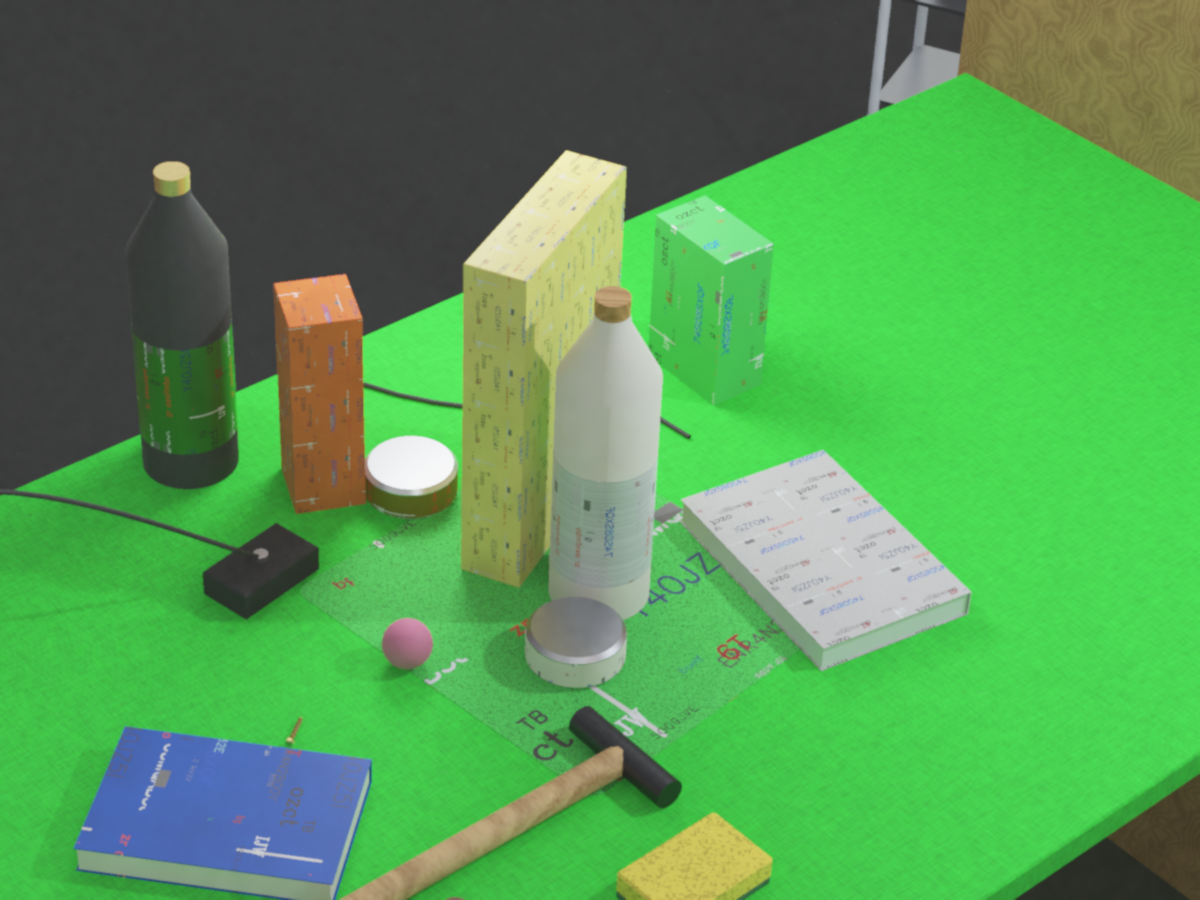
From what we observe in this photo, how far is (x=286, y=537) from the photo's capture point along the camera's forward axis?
240.4 cm

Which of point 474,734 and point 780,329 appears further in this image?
point 780,329

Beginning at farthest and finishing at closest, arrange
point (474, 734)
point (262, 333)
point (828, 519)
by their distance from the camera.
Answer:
point (262, 333) → point (828, 519) → point (474, 734)

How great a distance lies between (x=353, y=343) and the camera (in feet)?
7.801

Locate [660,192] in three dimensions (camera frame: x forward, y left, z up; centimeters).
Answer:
(464.4, -10.2, 43.4)

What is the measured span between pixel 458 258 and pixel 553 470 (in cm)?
218.2

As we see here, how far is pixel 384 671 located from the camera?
2314 millimetres

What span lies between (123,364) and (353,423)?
1845mm

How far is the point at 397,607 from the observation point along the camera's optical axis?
7.803 feet

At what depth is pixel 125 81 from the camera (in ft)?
15.969

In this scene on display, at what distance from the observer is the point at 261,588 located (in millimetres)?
2355

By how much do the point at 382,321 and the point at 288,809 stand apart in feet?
7.292

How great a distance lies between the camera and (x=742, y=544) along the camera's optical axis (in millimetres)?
2423

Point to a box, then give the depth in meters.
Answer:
[524, 351], 2.249 meters

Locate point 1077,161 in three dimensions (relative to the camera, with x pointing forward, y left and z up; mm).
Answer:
(3005, -521, 315)

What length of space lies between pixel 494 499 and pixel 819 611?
0.965 feet

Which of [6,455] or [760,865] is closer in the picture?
[760,865]

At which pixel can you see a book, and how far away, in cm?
[824,559], 241.1 cm

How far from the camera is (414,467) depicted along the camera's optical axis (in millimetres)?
2477
